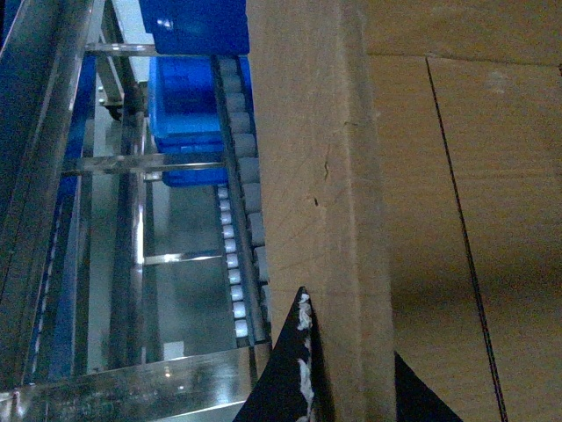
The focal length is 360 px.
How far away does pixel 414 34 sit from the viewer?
0.270 meters

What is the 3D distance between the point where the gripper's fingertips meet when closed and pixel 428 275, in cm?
17.5

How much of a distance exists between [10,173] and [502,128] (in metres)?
0.452

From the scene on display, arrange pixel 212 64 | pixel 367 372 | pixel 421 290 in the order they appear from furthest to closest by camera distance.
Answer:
pixel 212 64 → pixel 421 290 → pixel 367 372

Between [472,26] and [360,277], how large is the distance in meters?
0.291

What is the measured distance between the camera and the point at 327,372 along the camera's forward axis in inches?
3.00

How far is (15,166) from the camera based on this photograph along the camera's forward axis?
0.352 metres

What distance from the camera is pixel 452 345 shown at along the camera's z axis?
0.239 meters

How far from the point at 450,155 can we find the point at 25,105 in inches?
17.41

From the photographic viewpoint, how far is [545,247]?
10.86 inches

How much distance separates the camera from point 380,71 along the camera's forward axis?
287 mm

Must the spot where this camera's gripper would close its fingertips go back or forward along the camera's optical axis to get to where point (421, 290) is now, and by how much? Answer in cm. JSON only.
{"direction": "forward", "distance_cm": 14.6}

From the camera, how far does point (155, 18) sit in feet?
1.430

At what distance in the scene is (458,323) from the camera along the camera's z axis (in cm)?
24.4

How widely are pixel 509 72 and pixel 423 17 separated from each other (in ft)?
0.386

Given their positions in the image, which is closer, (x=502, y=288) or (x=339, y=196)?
(x=339, y=196)

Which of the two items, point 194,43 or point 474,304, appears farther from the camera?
point 194,43

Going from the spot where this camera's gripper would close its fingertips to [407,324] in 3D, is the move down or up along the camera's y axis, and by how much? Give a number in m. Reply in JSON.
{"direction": "down", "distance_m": 0.048}

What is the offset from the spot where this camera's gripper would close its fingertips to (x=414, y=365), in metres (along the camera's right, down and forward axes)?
(0.073, 0.072, 0.133)

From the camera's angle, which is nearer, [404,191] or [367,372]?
[367,372]

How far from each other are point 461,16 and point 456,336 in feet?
0.749

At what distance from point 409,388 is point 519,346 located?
0.239 metres

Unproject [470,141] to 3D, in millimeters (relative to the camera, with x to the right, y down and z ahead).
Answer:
(145, -64, 288)

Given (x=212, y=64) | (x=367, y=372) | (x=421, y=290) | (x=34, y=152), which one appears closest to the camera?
(x=367, y=372)

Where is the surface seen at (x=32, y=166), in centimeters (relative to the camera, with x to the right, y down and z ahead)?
(-26.7, -5.6, 36.8)

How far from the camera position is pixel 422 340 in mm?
238

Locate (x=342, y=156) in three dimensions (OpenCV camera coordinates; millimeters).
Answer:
(9, -11, 62)
